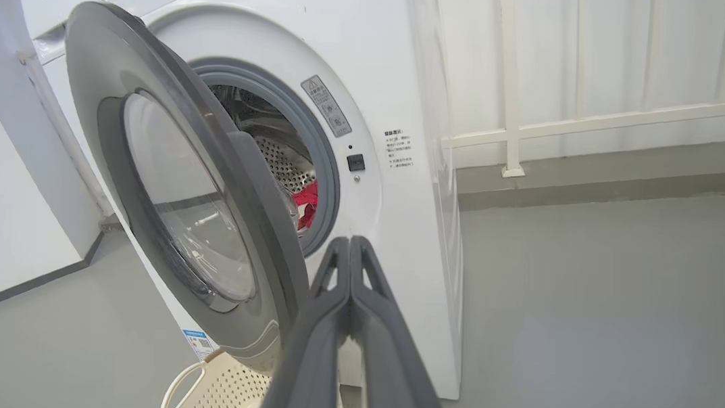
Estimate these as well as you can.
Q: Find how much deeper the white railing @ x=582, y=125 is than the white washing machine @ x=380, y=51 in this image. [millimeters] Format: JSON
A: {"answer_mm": 683}
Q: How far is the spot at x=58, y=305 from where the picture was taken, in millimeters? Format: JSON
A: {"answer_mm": 1129}
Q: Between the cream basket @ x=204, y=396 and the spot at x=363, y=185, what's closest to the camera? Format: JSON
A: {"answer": "spot at x=363, y=185"}
